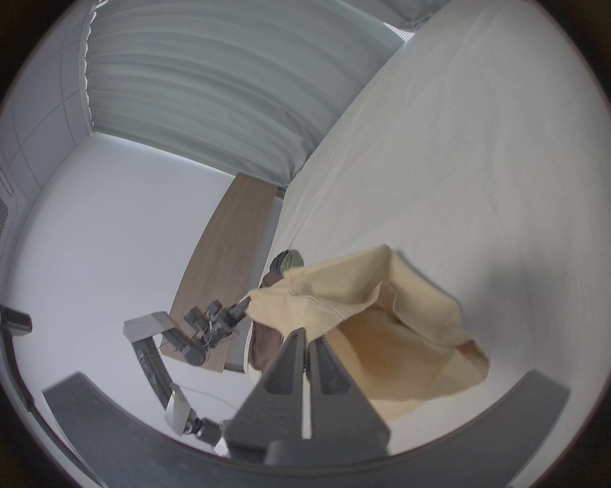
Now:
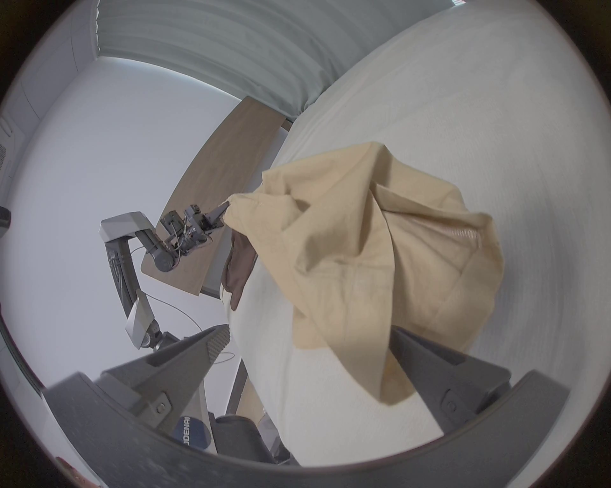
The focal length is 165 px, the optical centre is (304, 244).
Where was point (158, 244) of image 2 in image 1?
[185, 341]
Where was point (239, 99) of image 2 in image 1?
[232, 176]
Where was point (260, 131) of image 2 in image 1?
[257, 204]
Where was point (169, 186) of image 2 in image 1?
[179, 268]
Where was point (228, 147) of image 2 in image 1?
[230, 224]
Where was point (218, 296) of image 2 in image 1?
[242, 371]
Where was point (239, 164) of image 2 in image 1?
[243, 239]
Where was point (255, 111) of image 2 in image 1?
[249, 185]
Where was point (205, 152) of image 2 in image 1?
[210, 232]
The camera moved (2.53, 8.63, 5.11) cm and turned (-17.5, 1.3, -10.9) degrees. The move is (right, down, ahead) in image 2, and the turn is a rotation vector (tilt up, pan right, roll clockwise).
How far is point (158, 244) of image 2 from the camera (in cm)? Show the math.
Match in image 1: (185, 341)
Lens distortion: too large to triangulate
Depth ≈ 34.6 cm
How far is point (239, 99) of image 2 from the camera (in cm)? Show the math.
Match in image 1: (232, 176)
Lens distortion: too large to triangulate
Depth ≈ 104.9 cm
